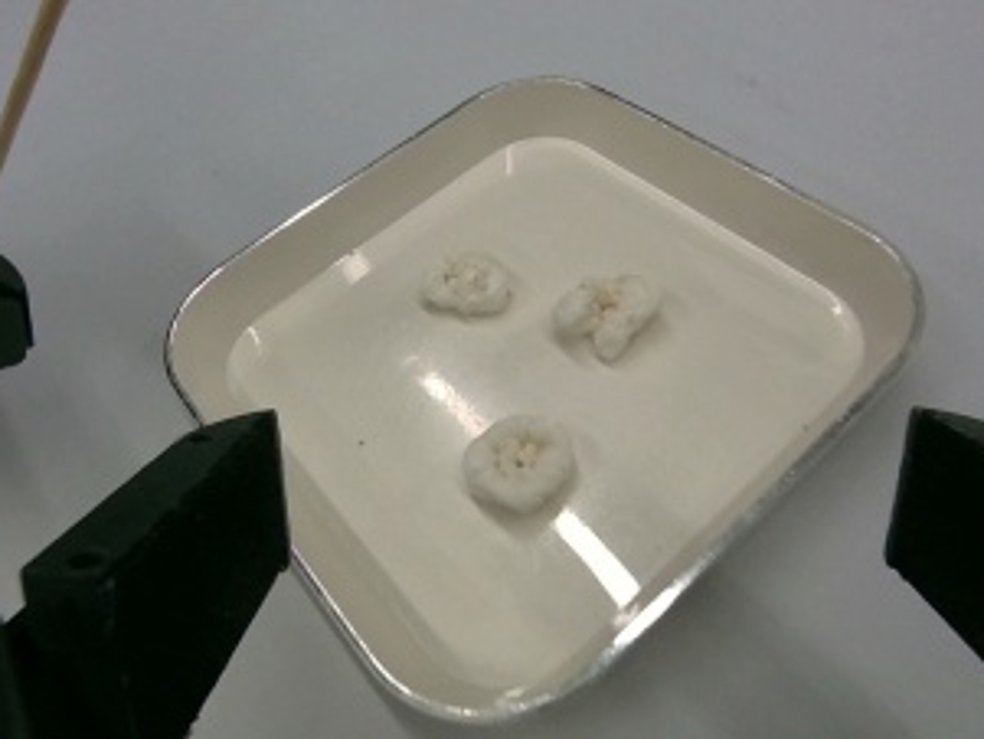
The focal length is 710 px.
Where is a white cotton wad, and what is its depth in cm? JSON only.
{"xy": [521, 462], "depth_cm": 16.3}
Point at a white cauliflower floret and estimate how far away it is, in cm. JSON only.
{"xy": [469, 282], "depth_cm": 19.4}
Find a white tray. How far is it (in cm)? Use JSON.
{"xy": [485, 606], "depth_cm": 15.2}
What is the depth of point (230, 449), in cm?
8.0
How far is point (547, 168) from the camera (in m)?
0.226
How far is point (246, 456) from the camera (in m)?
0.082
